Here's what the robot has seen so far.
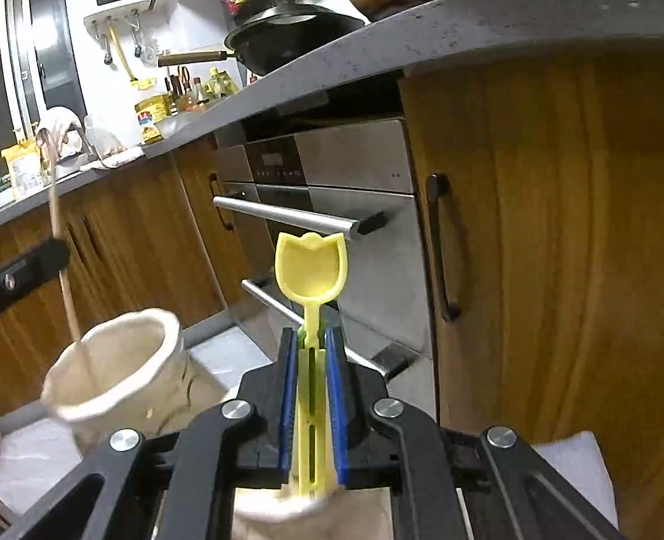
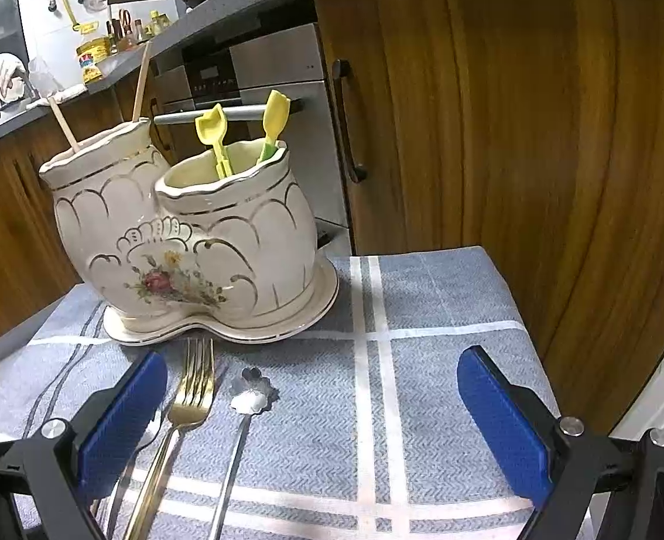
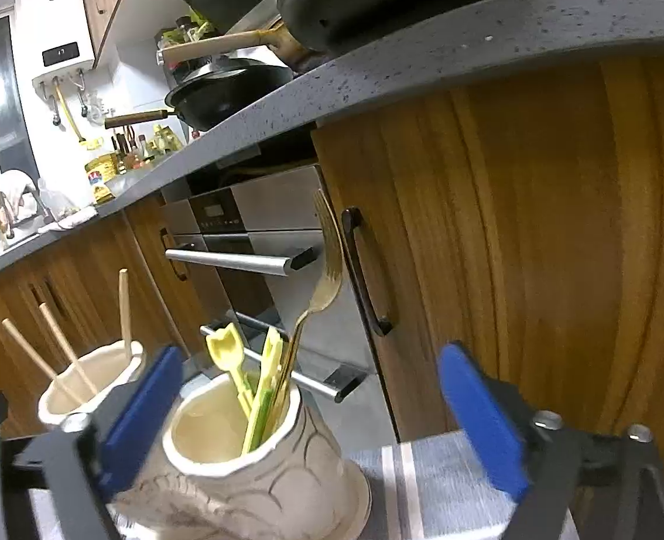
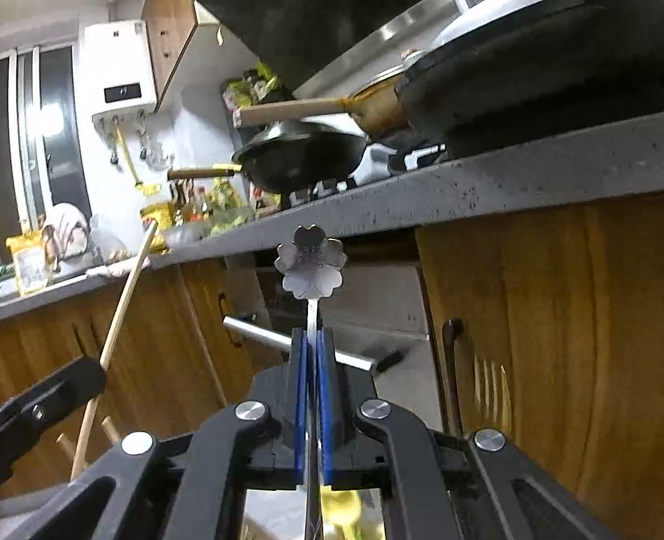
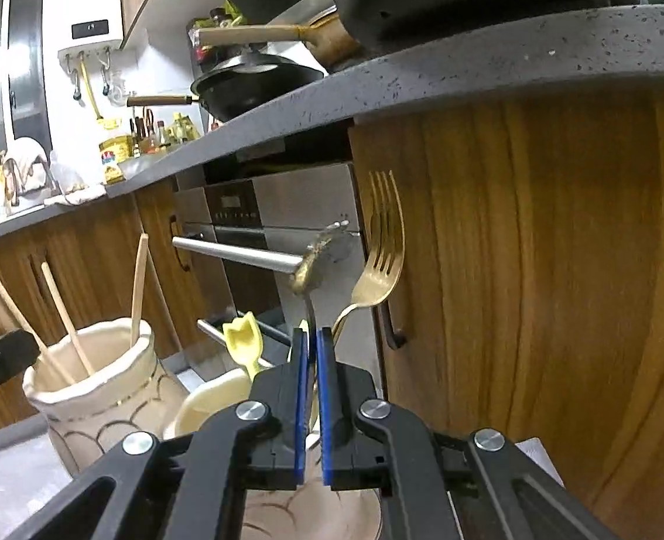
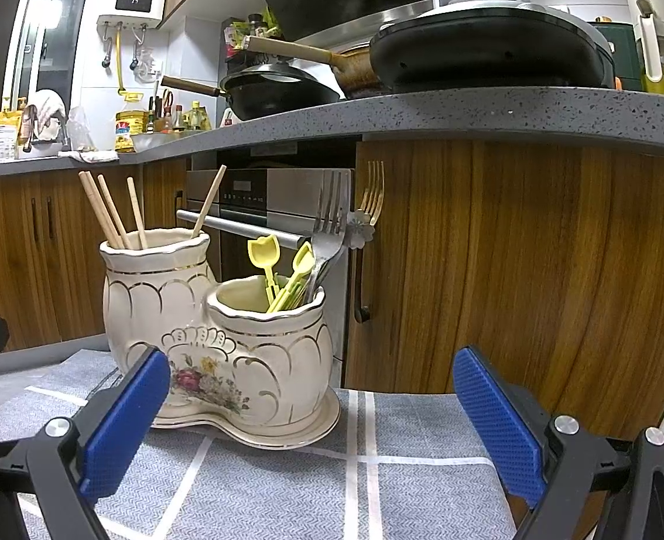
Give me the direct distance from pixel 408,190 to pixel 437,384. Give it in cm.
24.3 cm
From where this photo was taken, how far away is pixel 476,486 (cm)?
21.0 cm
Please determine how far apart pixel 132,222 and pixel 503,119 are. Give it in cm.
131.4 cm
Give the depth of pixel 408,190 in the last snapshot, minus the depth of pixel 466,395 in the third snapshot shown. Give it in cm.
32.4 cm
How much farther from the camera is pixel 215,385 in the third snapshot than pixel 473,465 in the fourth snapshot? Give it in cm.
13.9 cm
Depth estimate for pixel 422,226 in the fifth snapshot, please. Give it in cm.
32.7 cm
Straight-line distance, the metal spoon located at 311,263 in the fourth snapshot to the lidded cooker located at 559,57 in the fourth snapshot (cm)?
17.7 cm
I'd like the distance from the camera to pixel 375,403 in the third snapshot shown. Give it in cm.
52.2 cm
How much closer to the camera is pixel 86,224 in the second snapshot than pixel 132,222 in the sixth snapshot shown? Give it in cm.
104.7 cm
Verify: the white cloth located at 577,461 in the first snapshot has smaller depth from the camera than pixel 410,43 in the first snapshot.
Yes
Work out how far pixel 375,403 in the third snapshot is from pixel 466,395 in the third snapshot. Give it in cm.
46.2 cm
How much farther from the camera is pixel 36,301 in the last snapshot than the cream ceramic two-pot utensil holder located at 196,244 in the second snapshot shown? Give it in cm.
81.1 cm
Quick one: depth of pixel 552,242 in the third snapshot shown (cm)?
23.8 cm
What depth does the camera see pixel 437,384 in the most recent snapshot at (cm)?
42.8 cm
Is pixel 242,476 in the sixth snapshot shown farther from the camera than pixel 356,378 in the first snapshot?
Yes
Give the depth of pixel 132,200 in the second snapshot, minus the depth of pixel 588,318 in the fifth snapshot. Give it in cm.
-4.7 cm
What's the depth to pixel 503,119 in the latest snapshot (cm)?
28.8 cm
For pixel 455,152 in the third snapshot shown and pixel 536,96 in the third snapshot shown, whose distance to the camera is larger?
Pixel 455,152 in the third snapshot shown
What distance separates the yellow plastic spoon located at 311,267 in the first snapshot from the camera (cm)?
13.6 cm
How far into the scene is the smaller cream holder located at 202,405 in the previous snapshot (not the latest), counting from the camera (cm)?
17.0 cm
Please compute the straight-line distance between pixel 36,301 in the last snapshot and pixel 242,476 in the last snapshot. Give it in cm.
127.8 cm
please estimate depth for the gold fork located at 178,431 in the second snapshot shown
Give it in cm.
18.6 cm
